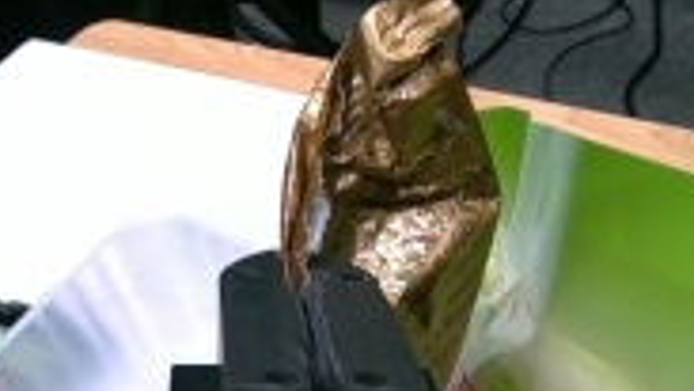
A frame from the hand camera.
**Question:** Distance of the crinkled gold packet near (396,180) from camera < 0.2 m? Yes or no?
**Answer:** Yes

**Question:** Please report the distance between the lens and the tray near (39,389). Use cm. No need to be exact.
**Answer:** The tray near (39,389) sits about 31 cm away.

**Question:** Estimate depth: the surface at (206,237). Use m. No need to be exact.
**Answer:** Its depth is about 0.32 m.

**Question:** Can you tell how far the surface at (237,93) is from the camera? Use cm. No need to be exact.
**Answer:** About 53 cm.

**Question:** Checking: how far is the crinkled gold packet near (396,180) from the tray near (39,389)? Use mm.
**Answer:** It comes to 245 mm.

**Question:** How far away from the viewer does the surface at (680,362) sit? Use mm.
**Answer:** Close to 124 mm.

